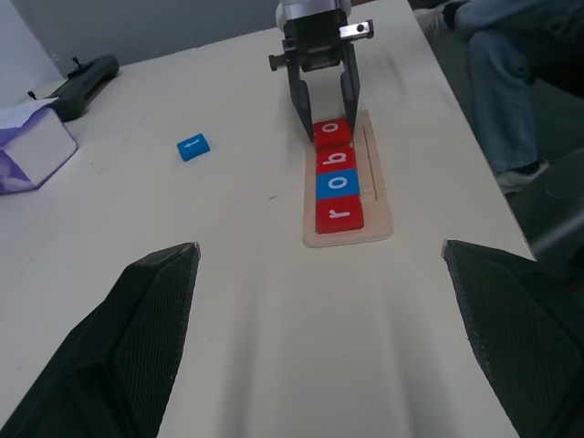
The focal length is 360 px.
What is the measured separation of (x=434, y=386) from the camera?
0.180 metres

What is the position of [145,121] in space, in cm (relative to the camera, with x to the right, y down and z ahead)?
(-22.7, -14.6, 54.5)

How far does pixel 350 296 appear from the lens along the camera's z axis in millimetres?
231

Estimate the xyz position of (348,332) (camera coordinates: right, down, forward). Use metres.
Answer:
(0.031, 0.068, 0.213)

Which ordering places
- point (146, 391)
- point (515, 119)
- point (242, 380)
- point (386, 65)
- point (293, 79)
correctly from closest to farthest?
point (146, 391) < point (242, 380) < point (293, 79) < point (386, 65) < point (515, 119)

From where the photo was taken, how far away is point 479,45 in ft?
2.982

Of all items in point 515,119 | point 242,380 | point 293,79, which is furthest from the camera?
point 515,119

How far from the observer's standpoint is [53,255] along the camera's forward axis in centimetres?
35.2

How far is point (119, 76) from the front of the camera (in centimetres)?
77.7

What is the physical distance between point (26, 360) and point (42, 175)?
0.312 metres

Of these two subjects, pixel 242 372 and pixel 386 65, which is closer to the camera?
pixel 242 372

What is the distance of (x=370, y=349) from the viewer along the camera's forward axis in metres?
0.202

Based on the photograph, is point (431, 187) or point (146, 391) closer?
point (146, 391)

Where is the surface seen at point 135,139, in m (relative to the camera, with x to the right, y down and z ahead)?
(-0.227, -0.112, 0.508)

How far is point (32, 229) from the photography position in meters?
0.399

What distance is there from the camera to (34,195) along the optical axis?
0.463 metres

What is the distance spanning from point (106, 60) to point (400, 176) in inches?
28.95

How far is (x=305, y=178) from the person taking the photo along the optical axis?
1.083 ft

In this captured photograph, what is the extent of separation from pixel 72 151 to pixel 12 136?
82 millimetres

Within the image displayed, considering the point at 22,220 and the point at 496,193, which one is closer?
the point at 496,193

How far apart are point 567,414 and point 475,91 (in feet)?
3.423

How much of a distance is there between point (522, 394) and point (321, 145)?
292 millimetres

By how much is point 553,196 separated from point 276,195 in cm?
33.2
